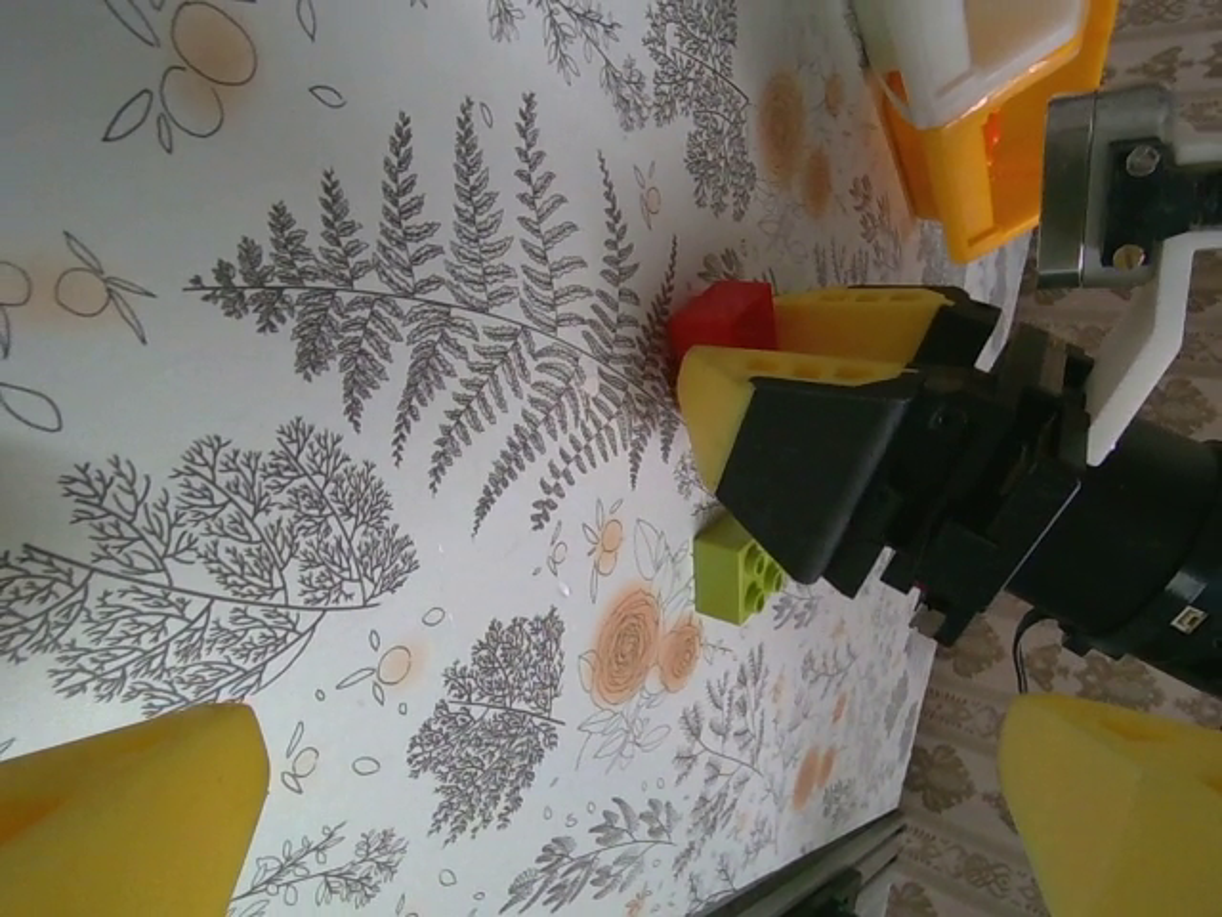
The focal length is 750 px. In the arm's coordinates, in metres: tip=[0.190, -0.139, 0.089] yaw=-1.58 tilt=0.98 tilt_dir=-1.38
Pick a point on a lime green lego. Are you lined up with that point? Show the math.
Lime green lego: pixel (736, 568)
Spot straight below the gripper: (275, 584)
Error right in the image: about 0.155 m
Error up in the image: about -0.053 m (measured in the arm's xy plane; from this camera angle, the point appears above the landing spot)
Image right, in the arm's axes = (cos(yaw), sin(yaw)) = (cos(-1.58), sin(-1.58)) = (-0.009, -1.000)
Image up, in the arm's axes = (-sin(yaw), cos(yaw)) = (1.000, -0.009)
Move = error right * image right + error up * image up = 0.155 * (-0.009, -1.000) + (-0.053) * (1.000, -0.009) = (-0.054, -0.155) m
Goal = tip + move = (0.190, -0.139) + (-0.054, -0.155) = (0.136, -0.294) m
Length of the move = sqrt((-0.054)^2 + (-0.155)^2) = 0.164 m
Lined up (within 0.02 m)? 0.164 >= 0.02, so no
